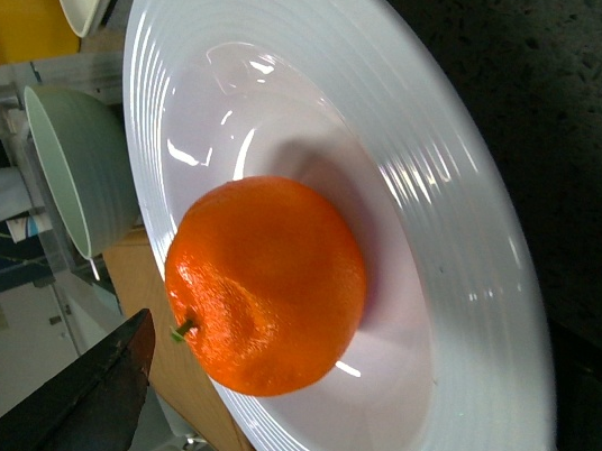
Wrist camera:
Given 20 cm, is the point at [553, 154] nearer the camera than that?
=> yes
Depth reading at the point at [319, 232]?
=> 13.5 cm
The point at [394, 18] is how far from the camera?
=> 7.7 cm
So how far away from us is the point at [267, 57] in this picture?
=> 12.6 cm
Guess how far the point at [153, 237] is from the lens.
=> 24.3 cm
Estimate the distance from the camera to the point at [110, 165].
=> 29.6 cm
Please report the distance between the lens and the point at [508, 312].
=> 7.9 cm
